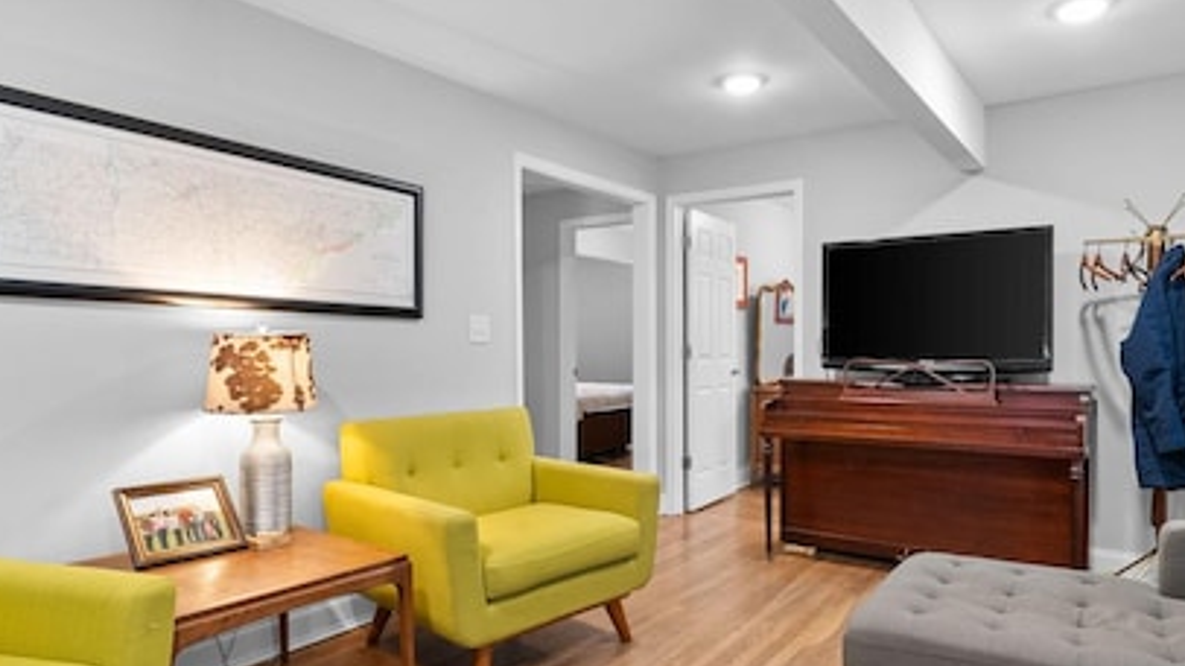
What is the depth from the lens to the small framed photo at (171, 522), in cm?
229.7
